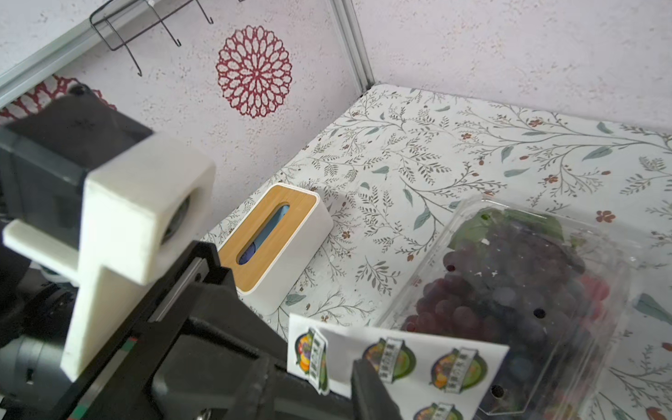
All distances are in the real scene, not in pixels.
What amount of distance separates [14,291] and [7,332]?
17 millimetres

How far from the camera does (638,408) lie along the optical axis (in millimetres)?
262

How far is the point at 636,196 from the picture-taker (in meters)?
0.364

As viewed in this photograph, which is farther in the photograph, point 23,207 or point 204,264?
point 204,264

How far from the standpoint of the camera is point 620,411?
0.264m

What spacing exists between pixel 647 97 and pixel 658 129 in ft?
0.141

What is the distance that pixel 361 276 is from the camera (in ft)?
1.409

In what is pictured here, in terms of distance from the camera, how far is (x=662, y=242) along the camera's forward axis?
32.7 cm

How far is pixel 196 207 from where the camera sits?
0.091 metres

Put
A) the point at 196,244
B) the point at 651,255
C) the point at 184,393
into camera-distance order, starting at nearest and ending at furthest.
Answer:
the point at 184,393 < the point at 196,244 < the point at 651,255

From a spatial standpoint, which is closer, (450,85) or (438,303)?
(438,303)

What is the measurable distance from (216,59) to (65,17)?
23.5 centimetres

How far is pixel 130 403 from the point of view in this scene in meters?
0.097

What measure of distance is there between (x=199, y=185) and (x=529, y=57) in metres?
0.562

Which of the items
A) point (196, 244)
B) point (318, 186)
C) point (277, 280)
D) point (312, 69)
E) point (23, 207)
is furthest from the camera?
point (312, 69)

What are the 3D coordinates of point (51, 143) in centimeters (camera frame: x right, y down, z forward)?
(-7.0, -1.5, 6.9)

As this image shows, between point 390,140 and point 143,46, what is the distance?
1.536ft

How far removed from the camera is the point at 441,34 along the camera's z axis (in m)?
0.570

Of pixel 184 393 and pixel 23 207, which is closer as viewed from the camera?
pixel 23 207

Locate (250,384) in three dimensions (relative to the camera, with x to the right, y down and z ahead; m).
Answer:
(-0.023, 0.043, 0.081)

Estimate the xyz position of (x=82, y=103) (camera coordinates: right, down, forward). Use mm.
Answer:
(-72, -28, 81)

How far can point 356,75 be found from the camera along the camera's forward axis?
0.794 metres
